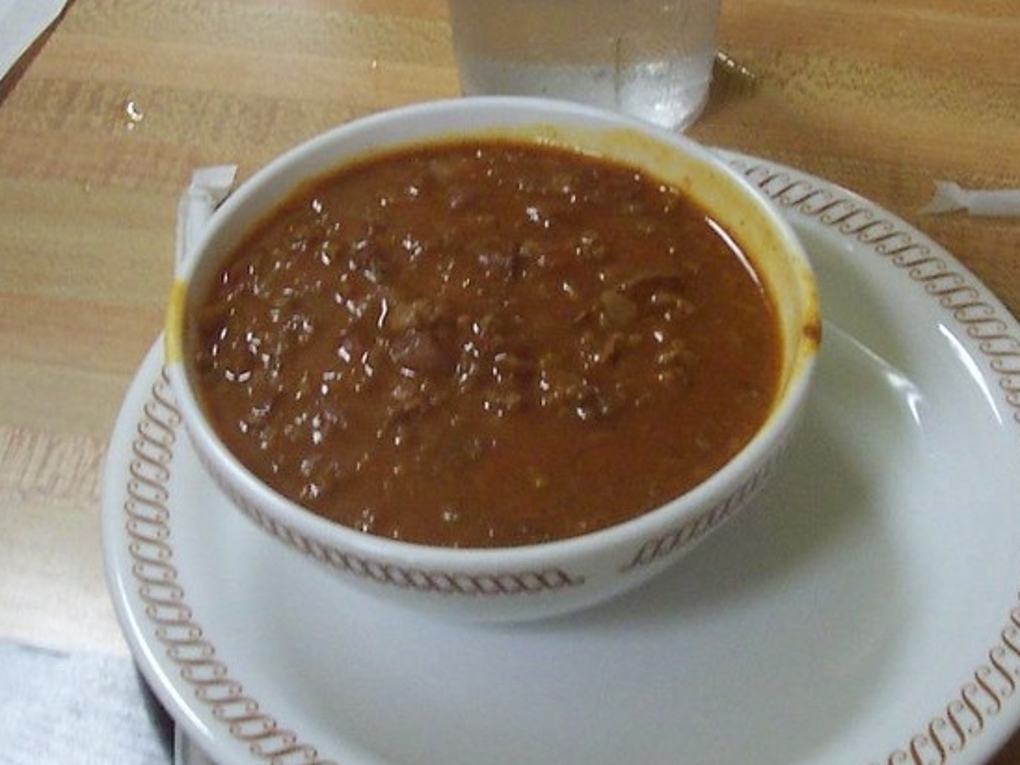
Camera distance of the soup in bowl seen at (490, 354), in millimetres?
464 mm
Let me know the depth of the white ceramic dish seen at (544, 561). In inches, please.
16.7 in
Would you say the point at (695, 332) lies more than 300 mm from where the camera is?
yes
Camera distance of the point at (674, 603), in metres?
0.476 m
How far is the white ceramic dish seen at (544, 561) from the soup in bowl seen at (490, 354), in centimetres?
6.0 cm
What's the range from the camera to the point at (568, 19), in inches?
23.1 in
